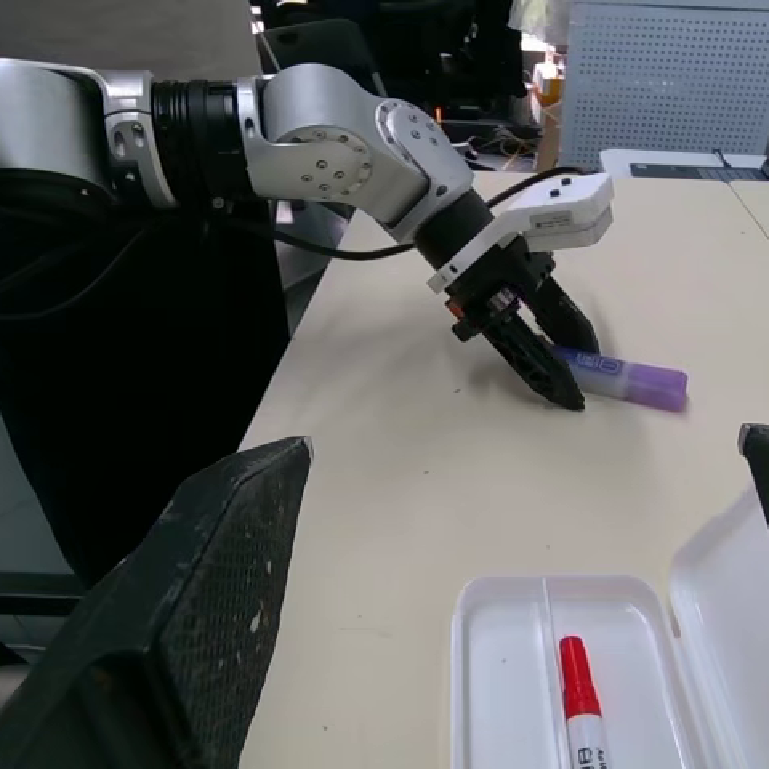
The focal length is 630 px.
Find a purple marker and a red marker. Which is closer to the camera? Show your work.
Purple marker: at (648, 385), depth ≈ 37.9 cm
Red marker: at (583, 721), depth ≈ 22.8 cm
Compare the depths: 22.8 < 37.9
Closer: red marker
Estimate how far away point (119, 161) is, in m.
0.299
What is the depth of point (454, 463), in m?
0.340
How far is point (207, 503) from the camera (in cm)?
7.2
